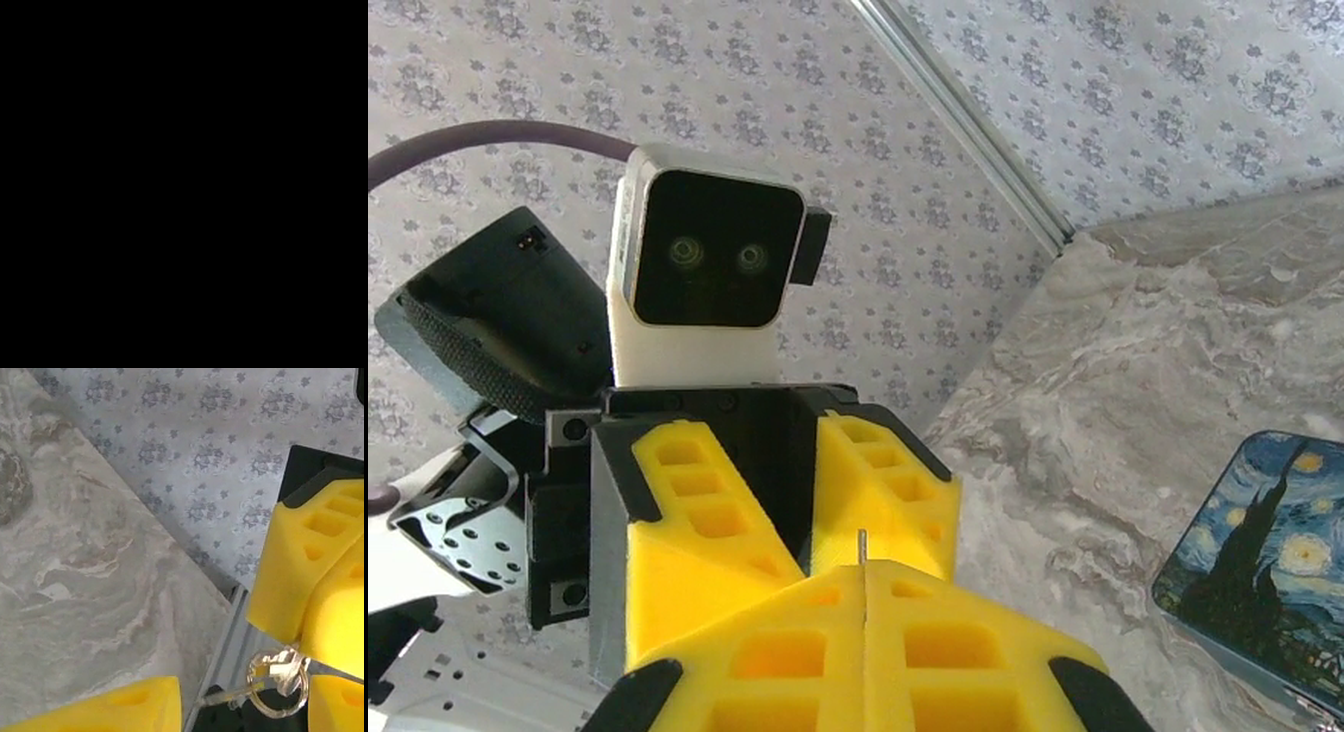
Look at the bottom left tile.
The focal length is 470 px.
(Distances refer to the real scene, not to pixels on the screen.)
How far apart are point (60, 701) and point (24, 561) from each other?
14.1cm

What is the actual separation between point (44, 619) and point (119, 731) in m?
0.41

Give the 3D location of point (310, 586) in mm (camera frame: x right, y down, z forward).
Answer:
(26, 7, 92)

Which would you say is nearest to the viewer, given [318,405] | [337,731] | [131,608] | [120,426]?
[337,731]

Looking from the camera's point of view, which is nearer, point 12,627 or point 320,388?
point 12,627

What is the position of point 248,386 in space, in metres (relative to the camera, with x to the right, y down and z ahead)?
(0.089, -0.222, 0.617)

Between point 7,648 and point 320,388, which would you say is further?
point 320,388

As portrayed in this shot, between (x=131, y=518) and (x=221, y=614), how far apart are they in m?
0.19

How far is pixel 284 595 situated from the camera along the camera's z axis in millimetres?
101

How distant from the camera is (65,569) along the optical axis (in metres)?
0.52

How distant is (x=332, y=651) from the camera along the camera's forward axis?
0.307ft

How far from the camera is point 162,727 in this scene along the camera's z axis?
0.08 metres

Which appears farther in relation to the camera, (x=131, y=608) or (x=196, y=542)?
(x=196, y=542)

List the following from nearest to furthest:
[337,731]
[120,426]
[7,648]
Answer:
[337,731], [7,648], [120,426]

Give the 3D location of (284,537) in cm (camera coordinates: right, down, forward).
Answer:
(2.4, -0.3, 10.8)

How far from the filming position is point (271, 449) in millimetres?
648

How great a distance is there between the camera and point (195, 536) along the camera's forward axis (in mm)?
753

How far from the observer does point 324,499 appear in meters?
0.12

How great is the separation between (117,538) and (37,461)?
0.429 ft

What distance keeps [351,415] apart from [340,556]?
21.90 inches

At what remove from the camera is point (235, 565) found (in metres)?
0.76

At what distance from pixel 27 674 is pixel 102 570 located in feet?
0.52

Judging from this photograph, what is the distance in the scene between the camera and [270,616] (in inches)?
4.20
